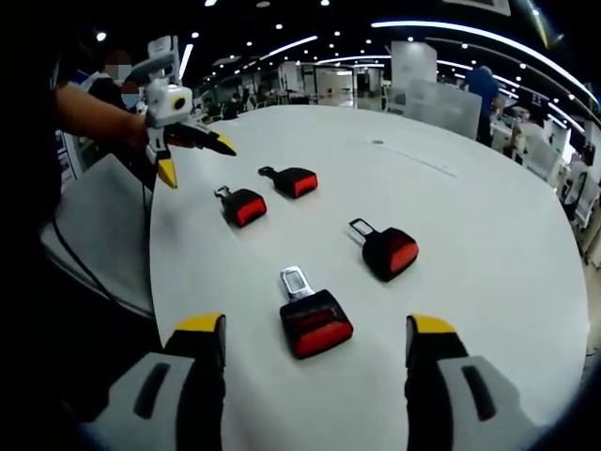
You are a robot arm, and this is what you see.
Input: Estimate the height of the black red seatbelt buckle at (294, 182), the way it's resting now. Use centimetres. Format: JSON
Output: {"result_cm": 3.2}
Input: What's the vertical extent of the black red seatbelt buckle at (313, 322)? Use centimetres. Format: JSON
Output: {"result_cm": 2.8}
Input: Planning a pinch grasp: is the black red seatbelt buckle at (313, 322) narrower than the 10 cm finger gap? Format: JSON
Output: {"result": true}
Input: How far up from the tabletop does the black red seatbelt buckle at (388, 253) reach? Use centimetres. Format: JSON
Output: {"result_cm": 2.9}
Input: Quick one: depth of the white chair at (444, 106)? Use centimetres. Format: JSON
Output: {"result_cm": 71.1}
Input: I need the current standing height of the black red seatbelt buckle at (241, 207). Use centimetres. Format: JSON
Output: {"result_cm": 3.4}
